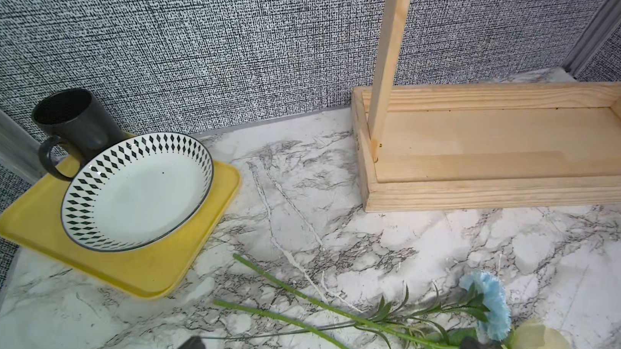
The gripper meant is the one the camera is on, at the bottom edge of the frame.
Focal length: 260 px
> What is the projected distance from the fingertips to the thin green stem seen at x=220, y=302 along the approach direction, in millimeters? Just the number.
168
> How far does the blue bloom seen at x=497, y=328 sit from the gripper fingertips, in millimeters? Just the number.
283
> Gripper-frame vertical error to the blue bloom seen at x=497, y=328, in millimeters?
159 down
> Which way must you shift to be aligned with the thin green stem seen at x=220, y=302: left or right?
left
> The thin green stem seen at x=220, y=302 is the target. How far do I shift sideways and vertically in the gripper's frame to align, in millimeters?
131 to the left / 158 down
